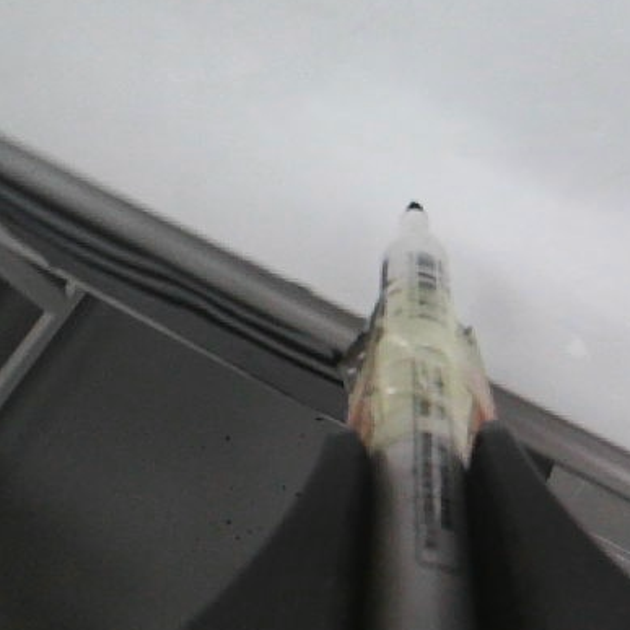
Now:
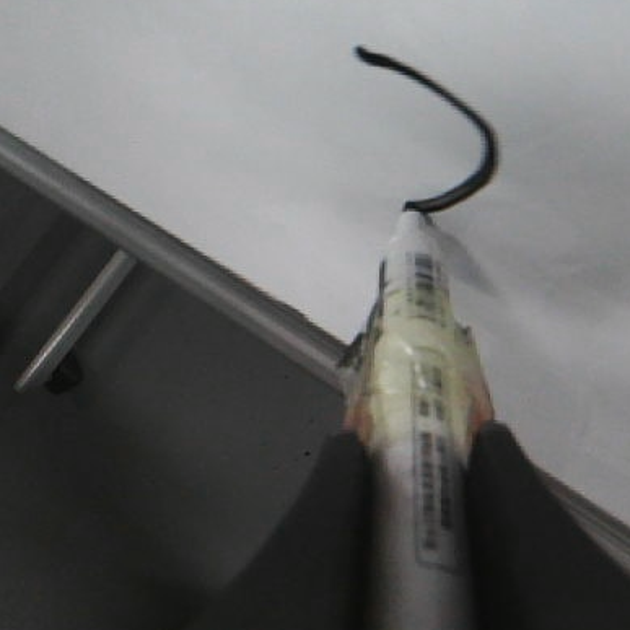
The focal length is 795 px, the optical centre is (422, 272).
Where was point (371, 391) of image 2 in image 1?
moved
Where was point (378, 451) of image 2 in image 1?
on the gripper
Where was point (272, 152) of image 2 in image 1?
[300, 163]
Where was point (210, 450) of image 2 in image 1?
[130, 526]
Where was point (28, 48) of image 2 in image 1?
[97, 102]
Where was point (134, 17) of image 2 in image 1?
[200, 75]
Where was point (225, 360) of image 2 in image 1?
[143, 436]
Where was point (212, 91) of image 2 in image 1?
[257, 124]
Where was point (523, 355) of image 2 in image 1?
[480, 289]
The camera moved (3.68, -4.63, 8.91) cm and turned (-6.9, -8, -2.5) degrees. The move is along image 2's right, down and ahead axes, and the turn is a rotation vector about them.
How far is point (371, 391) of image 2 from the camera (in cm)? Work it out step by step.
Same point in image 1: it moved, so can't triangulate
Depth ≈ 12.2 cm
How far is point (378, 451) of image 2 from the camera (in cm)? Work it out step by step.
Same point in image 1: it moves with the camera, so can't triangulate
Depth ≈ 10.9 cm
